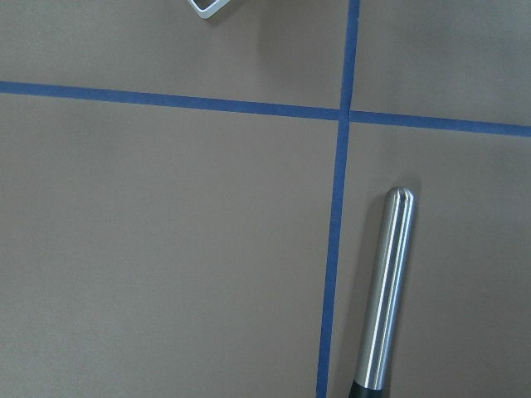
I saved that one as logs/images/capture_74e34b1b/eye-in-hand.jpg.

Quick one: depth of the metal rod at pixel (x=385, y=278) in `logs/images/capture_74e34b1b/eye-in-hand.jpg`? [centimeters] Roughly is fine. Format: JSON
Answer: {"estimate_cm": 34}
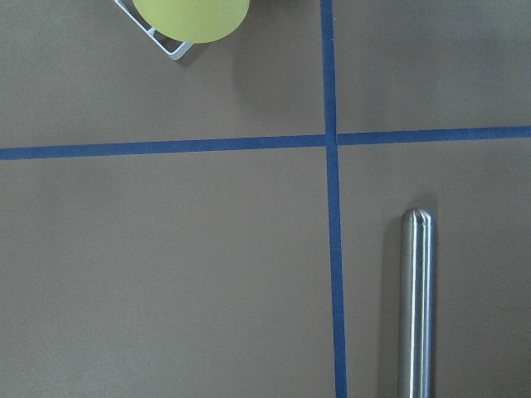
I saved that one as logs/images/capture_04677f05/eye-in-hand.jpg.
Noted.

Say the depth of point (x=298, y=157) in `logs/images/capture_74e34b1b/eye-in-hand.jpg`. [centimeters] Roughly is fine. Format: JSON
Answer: {"estimate_cm": 34}
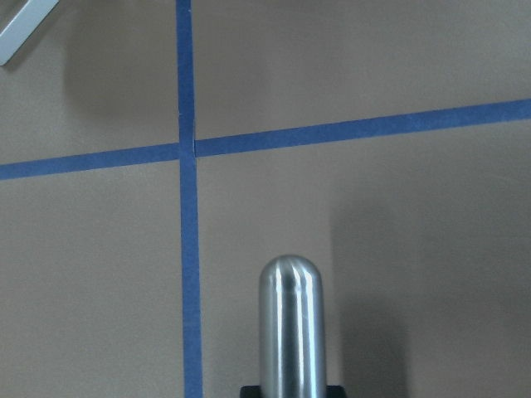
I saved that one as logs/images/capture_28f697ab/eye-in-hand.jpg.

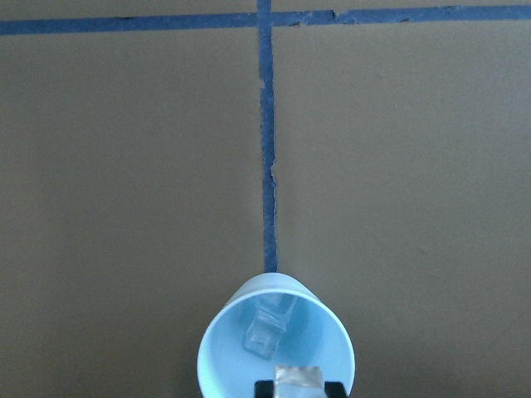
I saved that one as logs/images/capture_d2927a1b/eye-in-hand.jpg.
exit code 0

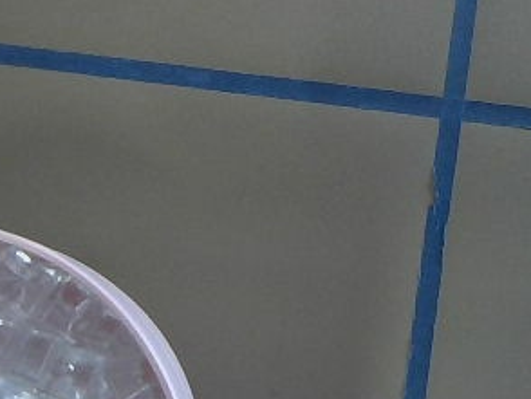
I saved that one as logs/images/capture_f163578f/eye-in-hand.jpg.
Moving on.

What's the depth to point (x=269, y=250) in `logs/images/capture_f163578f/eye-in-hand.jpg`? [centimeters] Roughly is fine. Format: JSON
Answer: {"estimate_cm": 39}
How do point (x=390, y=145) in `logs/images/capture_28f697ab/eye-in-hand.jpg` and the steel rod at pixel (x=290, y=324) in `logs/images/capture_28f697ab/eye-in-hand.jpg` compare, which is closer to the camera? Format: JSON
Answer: {"estimate": "steel rod at pixel (x=290, y=324) in `logs/images/capture_28f697ab/eye-in-hand.jpg`"}
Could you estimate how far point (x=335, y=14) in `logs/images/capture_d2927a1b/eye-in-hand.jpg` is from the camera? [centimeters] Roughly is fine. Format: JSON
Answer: {"estimate_cm": 26}
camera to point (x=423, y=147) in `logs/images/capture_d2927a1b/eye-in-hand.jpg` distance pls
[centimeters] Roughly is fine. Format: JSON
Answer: {"estimate_cm": 27}
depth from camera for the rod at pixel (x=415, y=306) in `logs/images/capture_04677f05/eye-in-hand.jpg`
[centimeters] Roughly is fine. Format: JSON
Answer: {"estimate_cm": 32}
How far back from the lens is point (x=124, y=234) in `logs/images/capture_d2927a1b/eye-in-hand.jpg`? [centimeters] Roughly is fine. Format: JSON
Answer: {"estimate_cm": 27}
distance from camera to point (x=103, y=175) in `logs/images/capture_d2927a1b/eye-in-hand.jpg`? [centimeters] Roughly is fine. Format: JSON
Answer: {"estimate_cm": 27}
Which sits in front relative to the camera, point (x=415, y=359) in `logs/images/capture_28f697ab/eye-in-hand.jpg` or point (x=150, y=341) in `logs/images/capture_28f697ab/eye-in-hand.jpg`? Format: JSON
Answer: {"estimate": "point (x=415, y=359) in `logs/images/capture_28f697ab/eye-in-hand.jpg`"}
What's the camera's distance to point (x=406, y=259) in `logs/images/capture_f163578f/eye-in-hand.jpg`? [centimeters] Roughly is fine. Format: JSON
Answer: {"estimate_cm": 38}
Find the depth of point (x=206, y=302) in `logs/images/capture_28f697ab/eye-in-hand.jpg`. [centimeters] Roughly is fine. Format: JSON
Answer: {"estimate_cm": 20}
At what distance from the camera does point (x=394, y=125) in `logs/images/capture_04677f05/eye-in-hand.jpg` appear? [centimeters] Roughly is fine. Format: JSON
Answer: {"estimate_cm": 33}
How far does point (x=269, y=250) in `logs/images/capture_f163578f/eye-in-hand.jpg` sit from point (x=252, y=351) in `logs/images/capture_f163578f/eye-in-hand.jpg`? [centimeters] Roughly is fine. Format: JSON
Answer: {"estimate_cm": 5}
